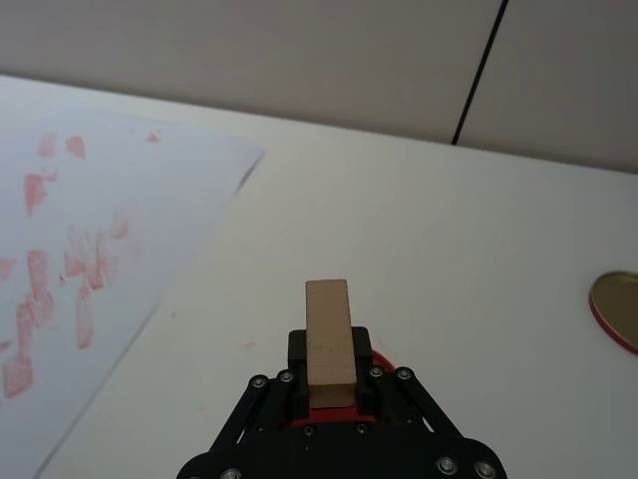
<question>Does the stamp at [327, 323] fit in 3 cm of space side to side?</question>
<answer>Yes</answer>
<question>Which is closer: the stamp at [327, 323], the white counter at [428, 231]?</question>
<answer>The stamp</answer>
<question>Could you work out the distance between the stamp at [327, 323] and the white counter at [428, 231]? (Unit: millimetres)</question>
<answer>144 mm</answer>
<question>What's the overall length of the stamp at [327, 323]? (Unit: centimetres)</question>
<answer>5.2 cm</answer>
